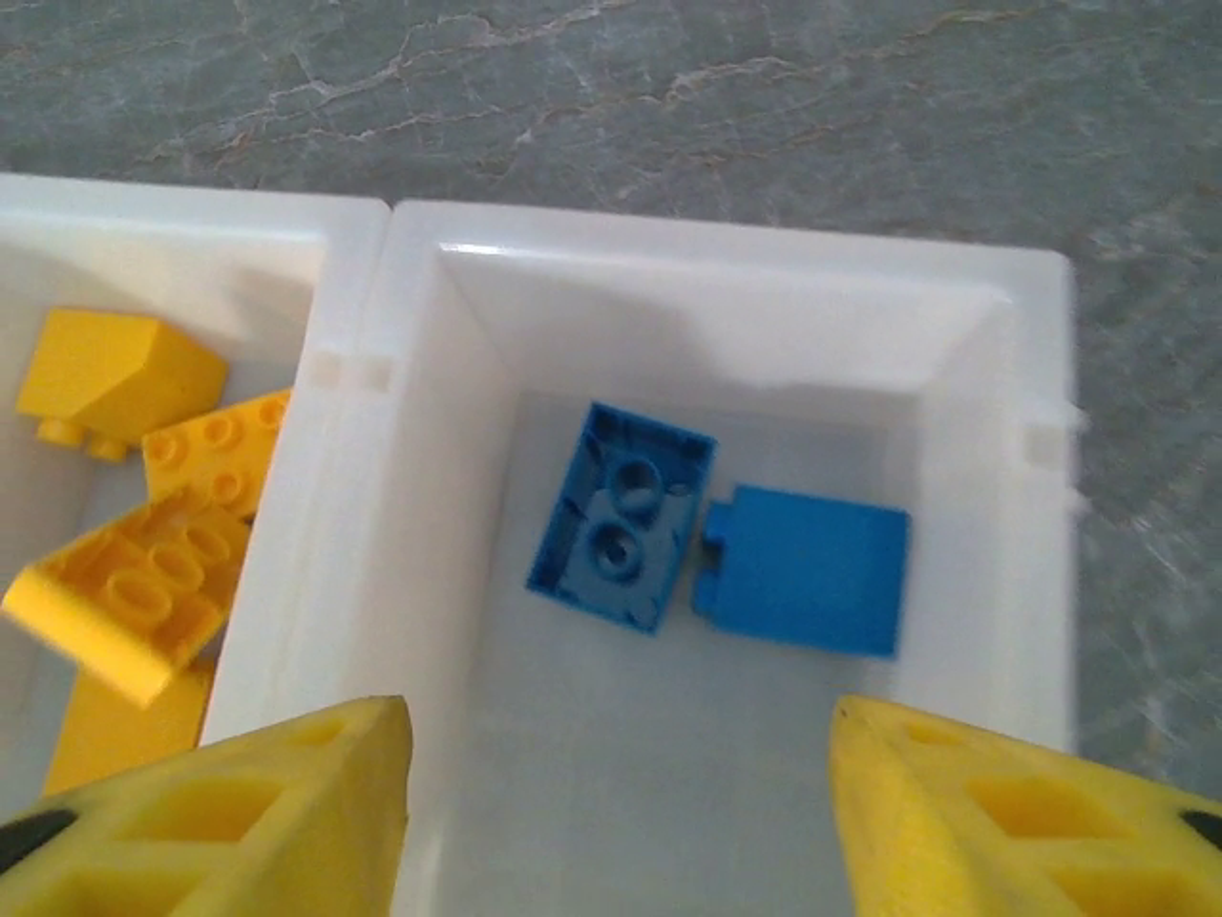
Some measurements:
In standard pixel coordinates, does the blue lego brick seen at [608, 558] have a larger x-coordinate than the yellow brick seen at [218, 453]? yes
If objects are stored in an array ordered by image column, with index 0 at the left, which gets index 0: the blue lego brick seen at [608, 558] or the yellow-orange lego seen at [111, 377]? the yellow-orange lego
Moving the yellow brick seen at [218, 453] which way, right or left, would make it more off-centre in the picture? left
